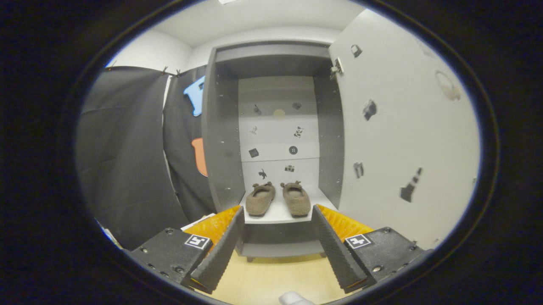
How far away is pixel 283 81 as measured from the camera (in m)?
0.566

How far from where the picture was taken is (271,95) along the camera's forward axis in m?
0.578

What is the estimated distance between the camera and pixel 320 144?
585mm

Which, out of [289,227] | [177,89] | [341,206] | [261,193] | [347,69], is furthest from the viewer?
[177,89]

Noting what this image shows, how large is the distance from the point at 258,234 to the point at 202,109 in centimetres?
59.7

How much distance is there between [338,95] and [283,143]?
33.5 cm

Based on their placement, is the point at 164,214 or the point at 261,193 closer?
the point at 261,193

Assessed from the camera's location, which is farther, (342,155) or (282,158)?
(282,158)

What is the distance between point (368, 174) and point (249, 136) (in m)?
0.497

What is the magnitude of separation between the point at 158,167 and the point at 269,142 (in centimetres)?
77.5

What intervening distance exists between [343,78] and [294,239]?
68.9 cm

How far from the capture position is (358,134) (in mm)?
284

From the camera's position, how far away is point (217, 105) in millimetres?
376

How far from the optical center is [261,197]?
413mm

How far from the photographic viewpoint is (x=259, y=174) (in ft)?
2.068

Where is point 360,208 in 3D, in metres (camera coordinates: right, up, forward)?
(0.204, -0.140, 0.272)

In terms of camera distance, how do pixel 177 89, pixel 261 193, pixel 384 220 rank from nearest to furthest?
pixel 384 220 → pixel 261 193 → pixel 177 89

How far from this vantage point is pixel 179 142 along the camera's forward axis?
30.12 inches

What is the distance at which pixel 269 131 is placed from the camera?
60.2 centimetres

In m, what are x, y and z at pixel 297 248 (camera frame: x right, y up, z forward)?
(0.086, -0.413, 0.440)

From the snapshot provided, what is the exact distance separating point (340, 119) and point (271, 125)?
0.314m

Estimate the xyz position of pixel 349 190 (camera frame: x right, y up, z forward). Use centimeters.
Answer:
(20.1, -10.3, 33.2)

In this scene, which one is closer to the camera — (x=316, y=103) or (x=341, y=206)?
(x=341, y=206)
